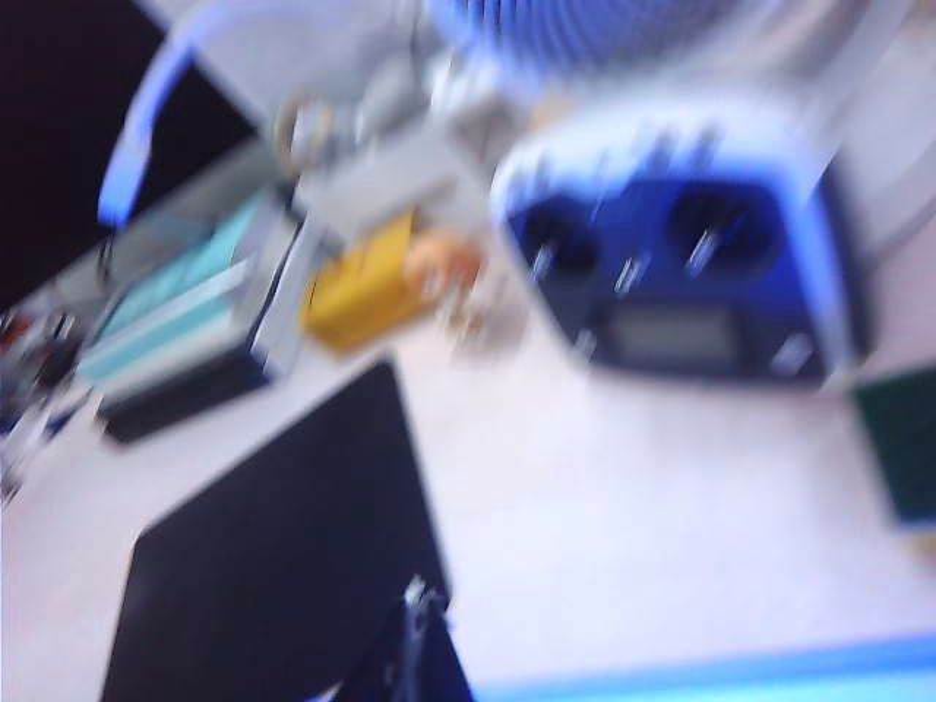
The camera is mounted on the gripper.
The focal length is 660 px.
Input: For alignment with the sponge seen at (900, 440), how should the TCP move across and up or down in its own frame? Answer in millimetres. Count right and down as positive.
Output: [175, 89]
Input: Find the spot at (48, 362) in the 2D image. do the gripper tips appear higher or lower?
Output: lower
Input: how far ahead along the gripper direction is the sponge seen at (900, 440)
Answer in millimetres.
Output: 150
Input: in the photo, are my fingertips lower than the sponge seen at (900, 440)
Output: yes
